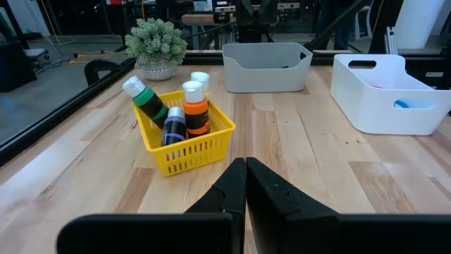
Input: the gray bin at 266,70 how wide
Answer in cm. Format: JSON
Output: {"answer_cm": 18.4}
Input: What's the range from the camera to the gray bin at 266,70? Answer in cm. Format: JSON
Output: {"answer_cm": 48.9}
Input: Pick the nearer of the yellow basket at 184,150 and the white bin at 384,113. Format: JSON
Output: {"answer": "yellow basket"}
